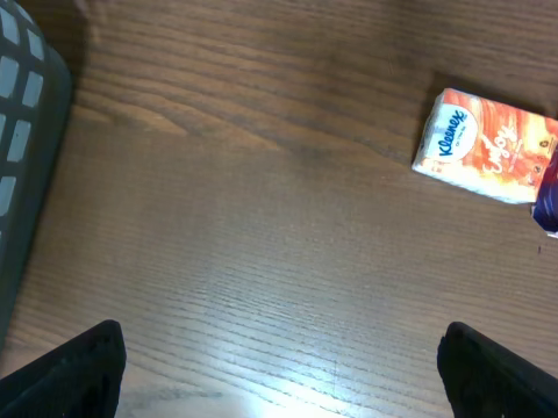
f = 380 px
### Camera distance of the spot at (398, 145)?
264 millimeters

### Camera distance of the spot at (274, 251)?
274 millimeters

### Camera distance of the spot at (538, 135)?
229 millimeters

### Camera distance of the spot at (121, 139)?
286 millimeters

